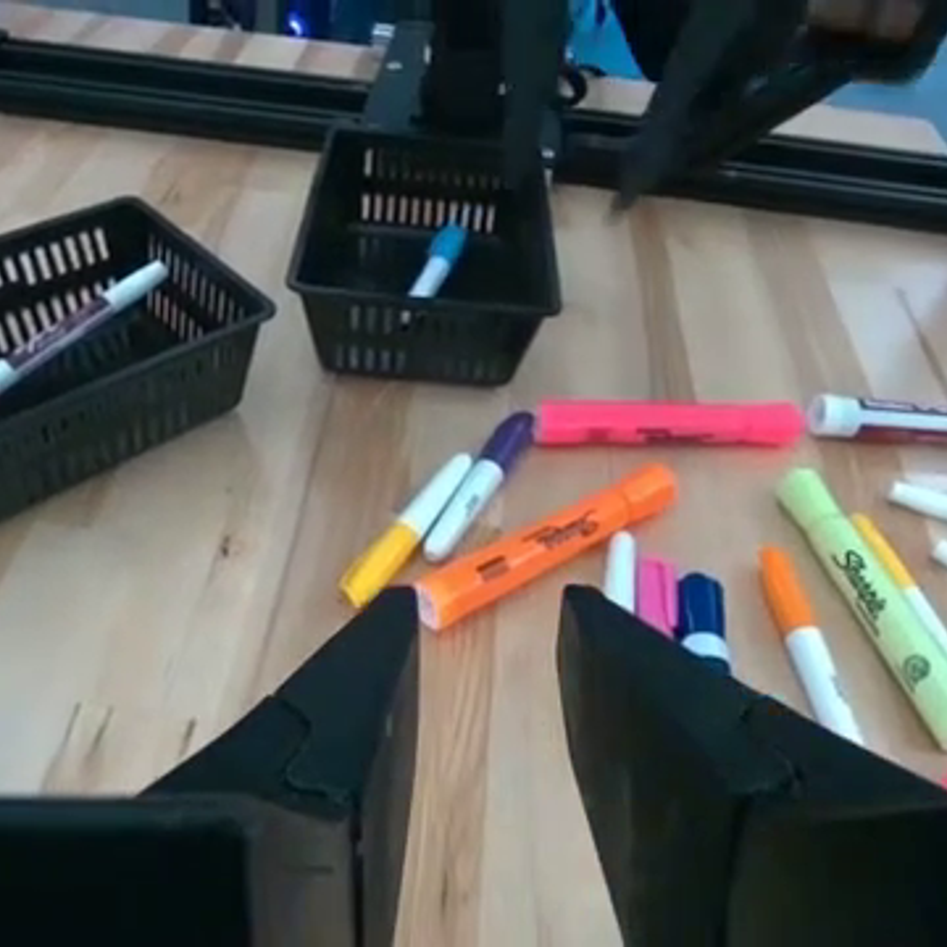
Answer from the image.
Question: From the camera's view, to catch the orange marker at (501, 566) before it topples sideways into the blue-capped marker at (701, 587), put the support on its right or left side?
Answer: right

Question: Answer true or false: the blue-capped marker at (701, 587) is to the right of the orange marker at (501, 566).
Answer: true

Question: If the gripper slid straight sideways into the red marker at (577, 422), which side of the red marker at (577, 422), as the camera sees it, would take the hit, right or left?
Answer: left

